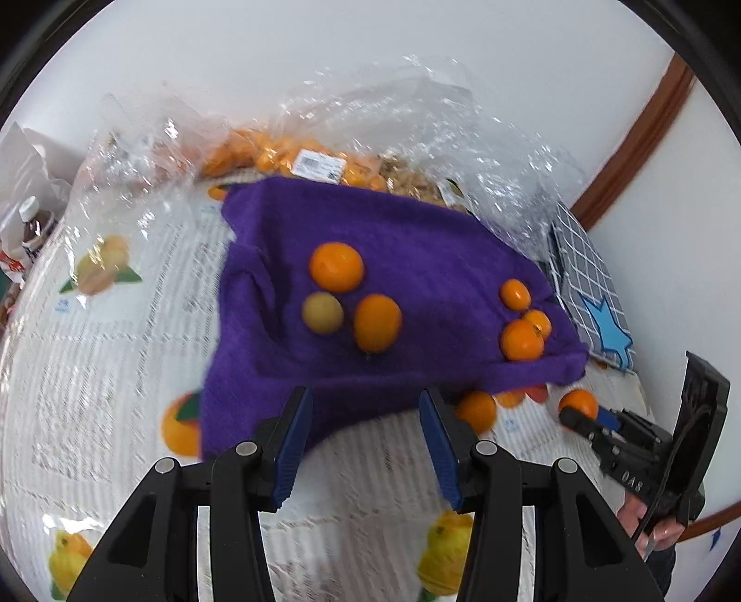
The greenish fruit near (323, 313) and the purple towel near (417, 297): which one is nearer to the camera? greenish fruit
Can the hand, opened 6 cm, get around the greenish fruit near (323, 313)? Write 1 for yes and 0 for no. 1
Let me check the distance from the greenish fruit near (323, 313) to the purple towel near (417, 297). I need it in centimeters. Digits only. 10.1
